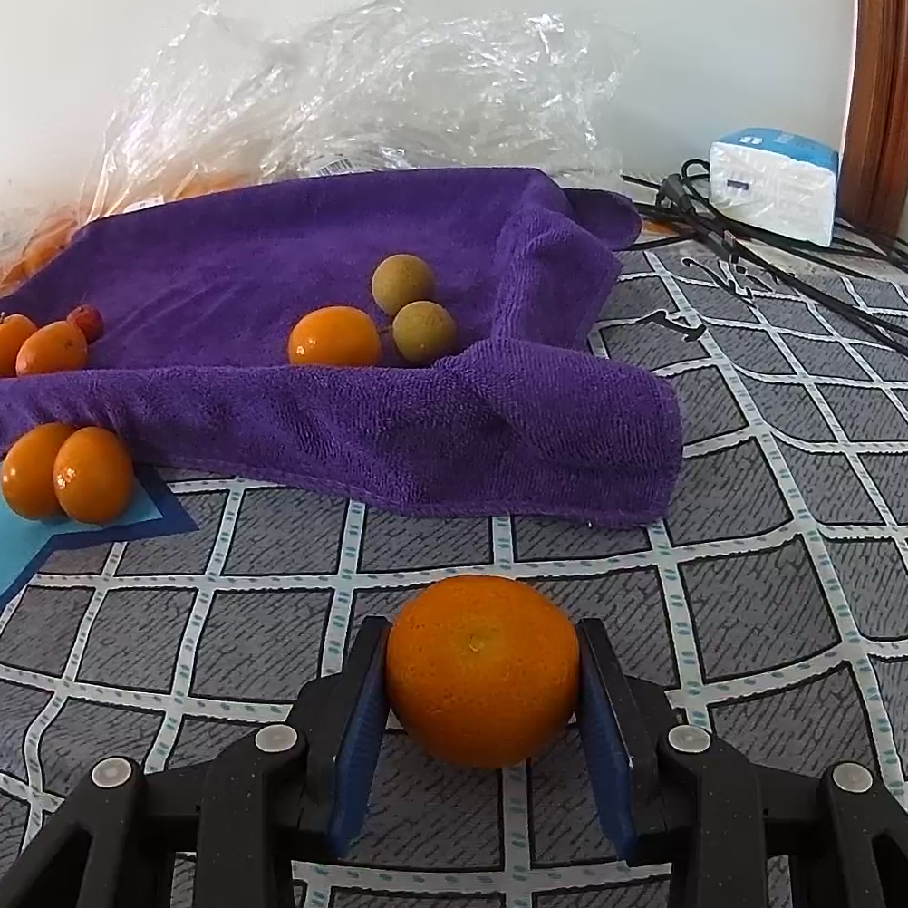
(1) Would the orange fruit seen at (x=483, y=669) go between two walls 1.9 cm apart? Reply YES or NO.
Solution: NO
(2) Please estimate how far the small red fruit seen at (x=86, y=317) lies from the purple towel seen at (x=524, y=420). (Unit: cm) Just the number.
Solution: 25.7
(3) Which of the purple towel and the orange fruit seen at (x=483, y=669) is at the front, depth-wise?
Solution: orange fruit
